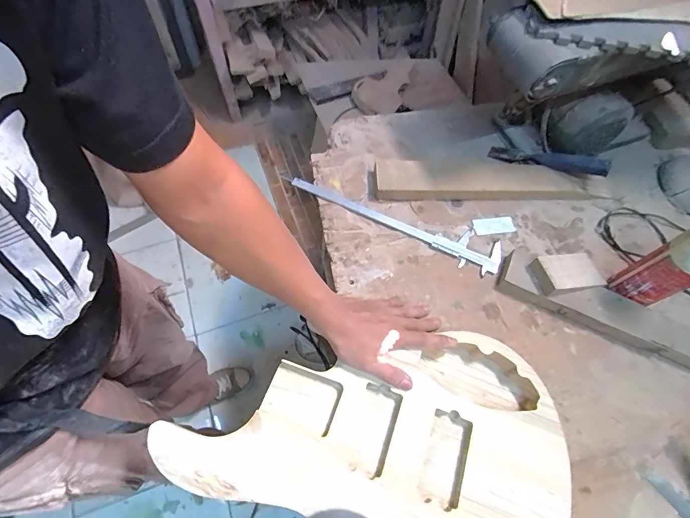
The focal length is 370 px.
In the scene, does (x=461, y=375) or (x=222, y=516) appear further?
(x=222, y=516)

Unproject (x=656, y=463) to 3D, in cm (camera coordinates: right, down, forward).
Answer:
(41.9, 27.5, 49.8)

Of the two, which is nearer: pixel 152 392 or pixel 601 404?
pixel 601 404

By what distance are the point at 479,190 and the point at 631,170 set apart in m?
0.341

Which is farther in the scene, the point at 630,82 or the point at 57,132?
the point at 630,82

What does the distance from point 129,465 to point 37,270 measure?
1.533 feet

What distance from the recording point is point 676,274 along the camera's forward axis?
1.646 feet

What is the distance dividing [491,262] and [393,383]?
28.5cm

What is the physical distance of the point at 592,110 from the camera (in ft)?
2.051

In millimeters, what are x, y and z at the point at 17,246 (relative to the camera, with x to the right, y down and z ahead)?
(-203, -8, 229)

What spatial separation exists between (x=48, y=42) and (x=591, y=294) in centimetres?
68.6

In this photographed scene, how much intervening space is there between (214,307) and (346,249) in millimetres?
816

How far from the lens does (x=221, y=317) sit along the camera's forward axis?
49.76 inches

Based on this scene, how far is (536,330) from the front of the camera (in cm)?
57.9

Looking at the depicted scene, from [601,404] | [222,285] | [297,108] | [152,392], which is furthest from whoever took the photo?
[297,108]

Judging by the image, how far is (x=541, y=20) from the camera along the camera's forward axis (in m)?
0.483

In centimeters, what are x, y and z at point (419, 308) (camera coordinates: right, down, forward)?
(11.6, 7.7, 57.4)

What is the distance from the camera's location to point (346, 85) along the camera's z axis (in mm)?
1288

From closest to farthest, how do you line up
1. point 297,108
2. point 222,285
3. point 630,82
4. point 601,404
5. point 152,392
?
point 601,404
point 630,82
point 152,392
point 222,285
point 297,108

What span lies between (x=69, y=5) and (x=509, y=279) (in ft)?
1.936

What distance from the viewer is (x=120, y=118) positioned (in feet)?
0.765

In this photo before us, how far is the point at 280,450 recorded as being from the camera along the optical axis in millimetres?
454

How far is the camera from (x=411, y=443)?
1.529ft
